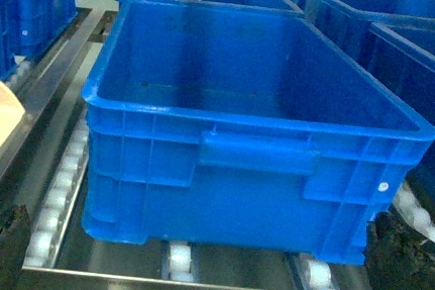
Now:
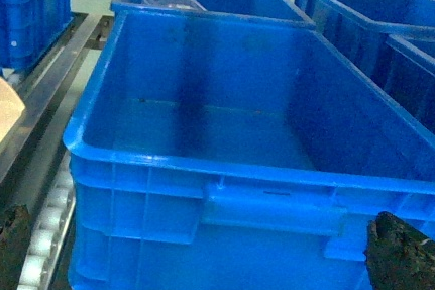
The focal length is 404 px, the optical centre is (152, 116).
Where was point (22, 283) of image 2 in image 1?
[41, 230]
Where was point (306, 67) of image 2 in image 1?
[295, 51]
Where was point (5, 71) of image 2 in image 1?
[17, 58]
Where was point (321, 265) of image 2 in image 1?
[301, 206]
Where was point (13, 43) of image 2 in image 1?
[24, 32]
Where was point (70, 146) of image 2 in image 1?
[87, 98]
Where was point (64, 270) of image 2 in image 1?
[78, 218]
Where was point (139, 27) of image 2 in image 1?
[142, 15]
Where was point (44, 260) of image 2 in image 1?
[60, 212]
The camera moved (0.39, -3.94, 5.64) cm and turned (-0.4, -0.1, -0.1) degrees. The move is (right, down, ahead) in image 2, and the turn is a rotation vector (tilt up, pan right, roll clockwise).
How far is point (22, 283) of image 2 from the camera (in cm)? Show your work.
Same point in image 1: (41, 230)
Lens distortion: small
Without the rotation = (41, 230) rotated by (0.4, 0.1, 0.1) degrees = (42, 227)
Parallax in y = 227 − 283 = -56 px
Pixels from centre = 227 − 116 = 111 px
Depth = (focal length × move down − pixels from centre × move ahead) ÷ parallax = (404 × (-3.94) − 111 × 5.64) ÷ (-56) = (-1591.76 − 626.04) ÷ (-56) = -2217.8 ÷ (-56) = 39.6 cm
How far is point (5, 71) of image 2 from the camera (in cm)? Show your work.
Same point in image 1: (17, 58)
Lens distortion: small
Without the rotation = (17, 58) rotated by (0.4, 0.1, 0.1) degrees = (18, 55)
Parallax in y = 55 − 71 = -16 px
Pixels from centre = 55 − 116 = -61 px
Depth = (focal length × move down − pixels from centre × move ahead) ÷ parallax = (404 × (-3.94) − (-61) × 5.64) ÷ (-16) = (-1591.76 − (-344.04)) ÷ (-16) = -1247.72 ÷ (-16) = 78.0 cm
